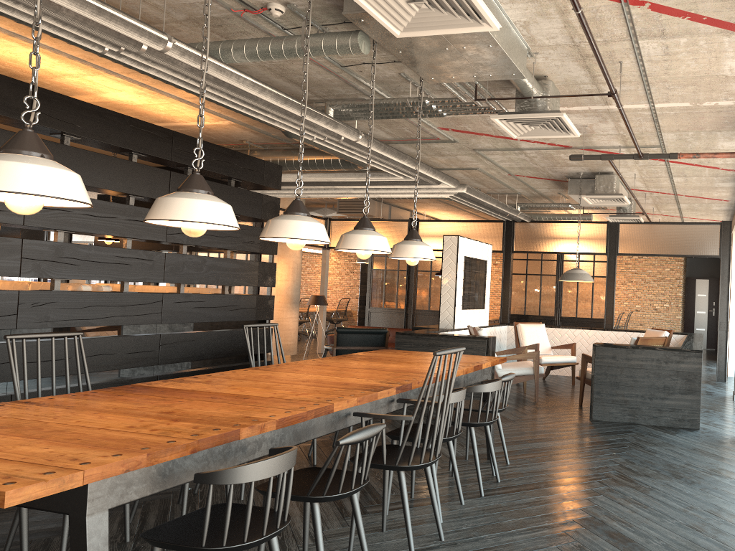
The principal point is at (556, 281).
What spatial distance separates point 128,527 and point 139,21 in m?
2.77

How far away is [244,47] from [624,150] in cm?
426

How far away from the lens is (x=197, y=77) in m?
4.06

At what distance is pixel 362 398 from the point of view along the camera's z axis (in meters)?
2.92

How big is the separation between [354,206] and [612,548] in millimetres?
9838

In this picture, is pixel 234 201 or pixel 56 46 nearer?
pixel 56 46

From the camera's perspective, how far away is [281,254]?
11372mm

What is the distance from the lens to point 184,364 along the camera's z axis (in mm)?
5951

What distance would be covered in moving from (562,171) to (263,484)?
6531 mm

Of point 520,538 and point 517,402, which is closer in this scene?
point 520,538

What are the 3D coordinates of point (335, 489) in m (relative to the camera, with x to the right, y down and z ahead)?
(-0.92, 0.87, 2.50)

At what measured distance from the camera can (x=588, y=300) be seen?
11883 millimetres

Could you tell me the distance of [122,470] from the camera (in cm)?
172

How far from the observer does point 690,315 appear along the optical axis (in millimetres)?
17480

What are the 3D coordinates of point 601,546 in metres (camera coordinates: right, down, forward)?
(0.24, 1.41, 3.17)

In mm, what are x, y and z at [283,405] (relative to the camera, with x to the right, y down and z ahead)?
(-1189, 542, 2605)

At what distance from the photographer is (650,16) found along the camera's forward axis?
375 centimetres

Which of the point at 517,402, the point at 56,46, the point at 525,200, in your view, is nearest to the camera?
the point at 56,46

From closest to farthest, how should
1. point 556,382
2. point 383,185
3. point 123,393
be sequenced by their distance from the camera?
point 123,393, point 383,185, point 556,382

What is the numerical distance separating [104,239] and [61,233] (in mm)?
1513

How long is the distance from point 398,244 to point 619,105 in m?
1.93

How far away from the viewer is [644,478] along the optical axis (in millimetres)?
4427
